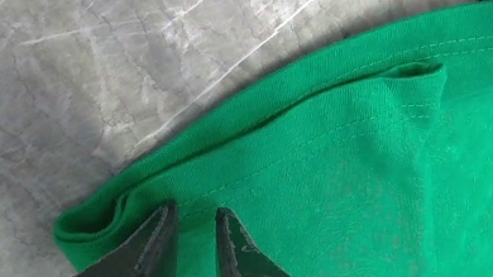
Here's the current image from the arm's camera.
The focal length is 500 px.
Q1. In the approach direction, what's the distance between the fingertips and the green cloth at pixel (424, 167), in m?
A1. 0.041 m

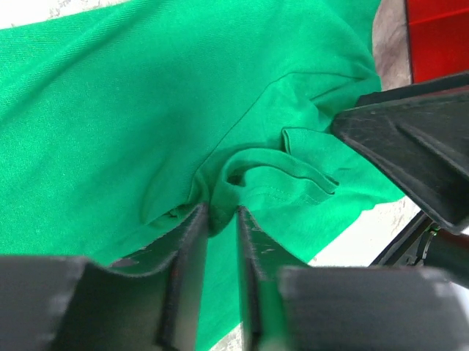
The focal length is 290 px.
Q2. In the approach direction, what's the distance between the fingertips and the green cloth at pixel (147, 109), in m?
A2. 0.038 m

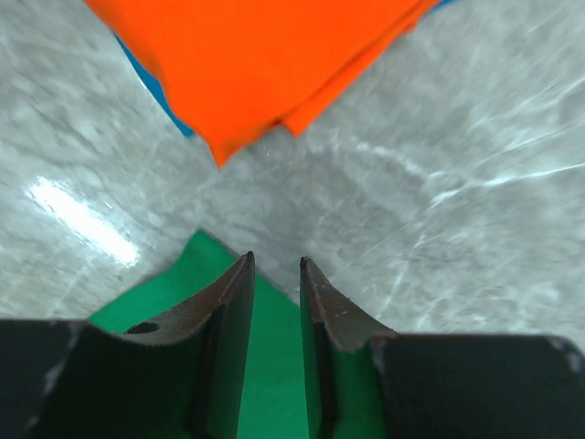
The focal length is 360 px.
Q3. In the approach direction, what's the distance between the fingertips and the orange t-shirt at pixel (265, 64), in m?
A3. 0.068 m

